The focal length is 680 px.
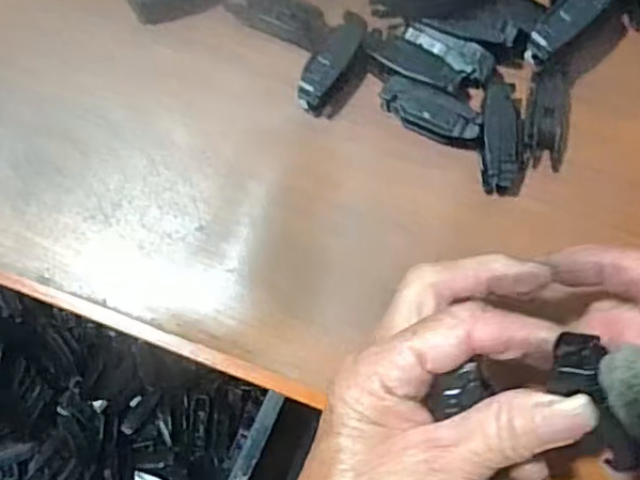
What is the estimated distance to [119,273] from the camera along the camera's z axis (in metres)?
0.330

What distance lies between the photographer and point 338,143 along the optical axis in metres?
0.334

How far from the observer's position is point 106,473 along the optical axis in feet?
2.257

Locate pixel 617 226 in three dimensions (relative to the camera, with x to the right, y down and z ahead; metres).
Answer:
(0.141, -0.006, 0.320)

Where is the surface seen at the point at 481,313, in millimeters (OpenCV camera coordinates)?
(52, 24, 217)

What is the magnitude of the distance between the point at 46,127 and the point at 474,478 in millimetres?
264

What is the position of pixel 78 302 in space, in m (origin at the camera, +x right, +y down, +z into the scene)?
(-0.116, 0.030, 0.330)

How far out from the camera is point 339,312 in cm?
31.8

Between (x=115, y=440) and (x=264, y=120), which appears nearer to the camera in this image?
(x=264, y=120)

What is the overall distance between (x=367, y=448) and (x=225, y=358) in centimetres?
12.5

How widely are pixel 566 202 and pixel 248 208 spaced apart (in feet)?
0.505

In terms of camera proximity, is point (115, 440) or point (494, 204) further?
point (115, 440)

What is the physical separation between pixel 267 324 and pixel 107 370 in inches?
17.61

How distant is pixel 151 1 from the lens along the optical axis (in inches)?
13.68

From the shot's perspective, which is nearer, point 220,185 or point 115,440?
point 220,185

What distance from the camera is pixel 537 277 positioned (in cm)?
24.6

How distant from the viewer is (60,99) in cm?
34.8

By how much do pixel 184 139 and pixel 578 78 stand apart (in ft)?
0.646

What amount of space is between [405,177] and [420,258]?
40 millimetres

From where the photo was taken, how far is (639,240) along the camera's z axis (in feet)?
1.042

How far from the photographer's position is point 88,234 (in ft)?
1.099
